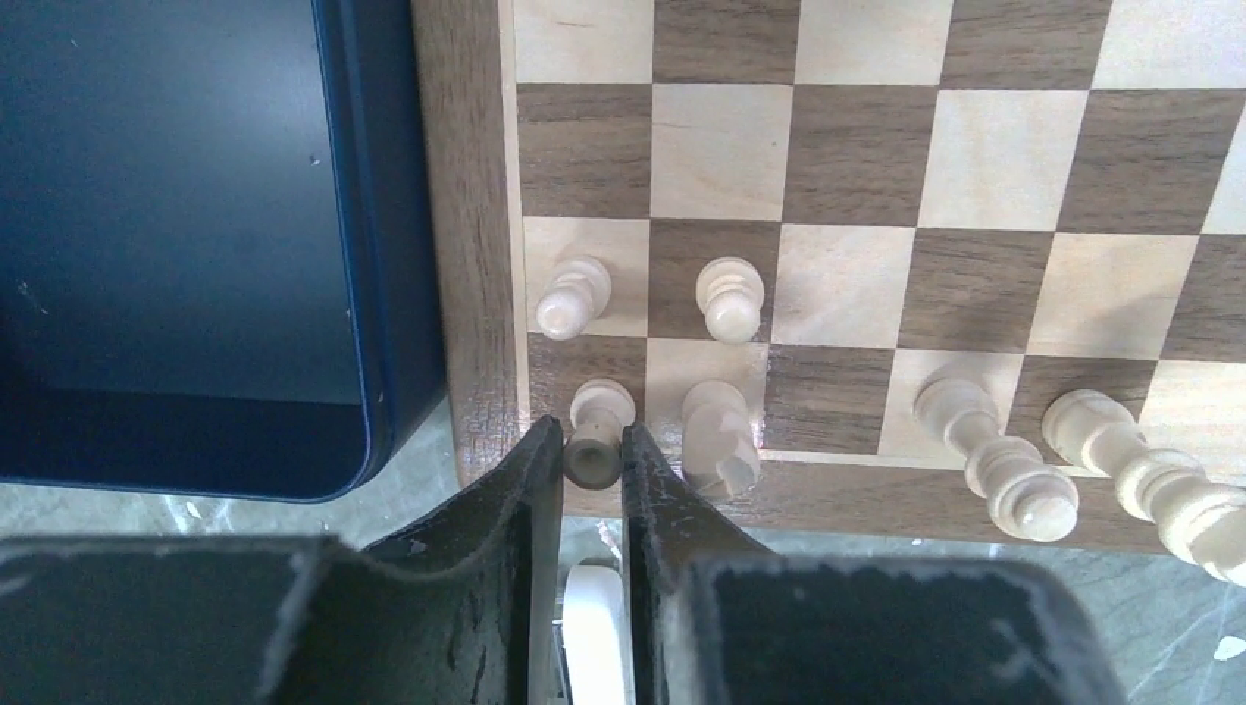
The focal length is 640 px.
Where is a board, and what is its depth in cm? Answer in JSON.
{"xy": [963, 162], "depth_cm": 13.9}
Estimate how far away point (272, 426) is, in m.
0.184
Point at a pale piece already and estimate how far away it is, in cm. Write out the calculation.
Pixel: (1170, 495)
Edges: (1134, 515), (1177, 451)
Span in pixels = sqrt((1177 - 1134)**2 + (515 - 451)**2) = 77 px
Physical span ~ 1.5 cm
Depth = focal length * physical span / span in pixels = 640 * 1.5 / 77 = 12.5 cm
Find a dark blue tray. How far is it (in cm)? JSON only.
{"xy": [222, 366], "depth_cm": 20.1}
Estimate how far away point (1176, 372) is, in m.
0.151
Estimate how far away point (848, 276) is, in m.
0.150
